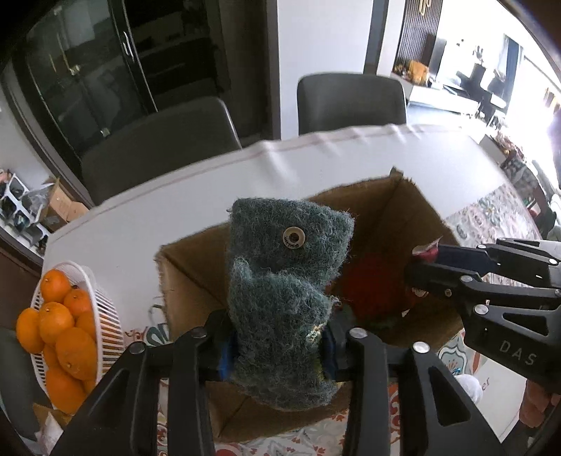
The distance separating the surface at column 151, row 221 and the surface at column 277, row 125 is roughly 120.2 cm.
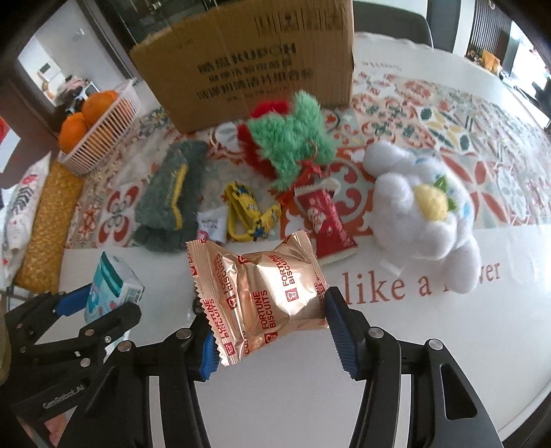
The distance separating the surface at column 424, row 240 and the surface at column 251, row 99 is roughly 23.0 cm.
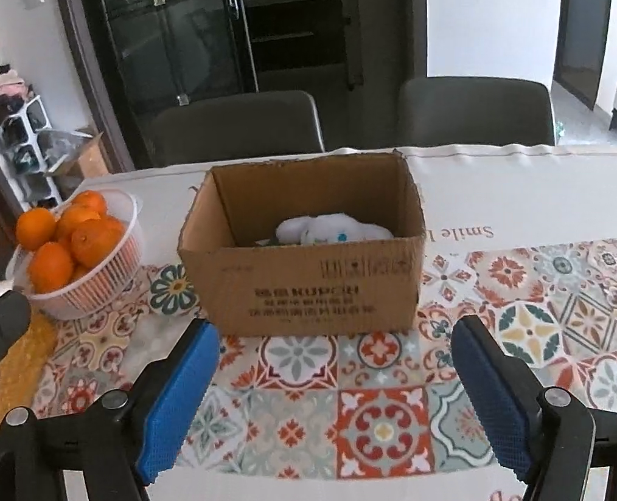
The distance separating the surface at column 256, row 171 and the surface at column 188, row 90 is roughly 139.7 cm.
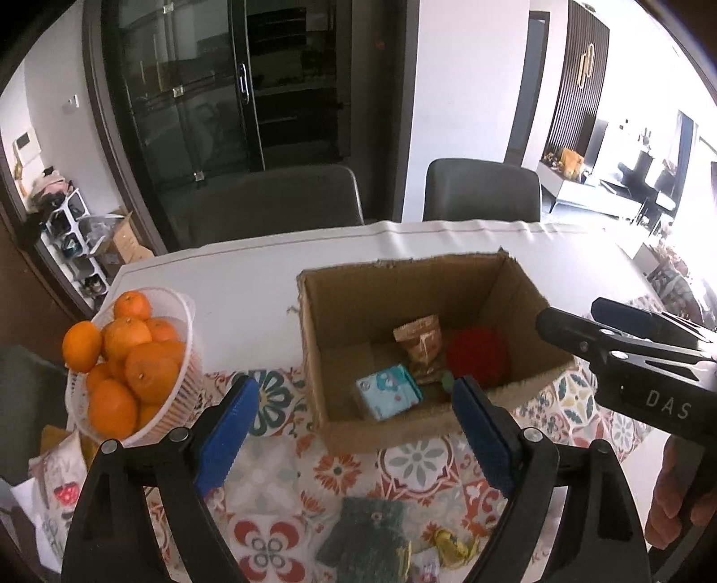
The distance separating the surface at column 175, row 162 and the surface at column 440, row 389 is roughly 156.9 cm.
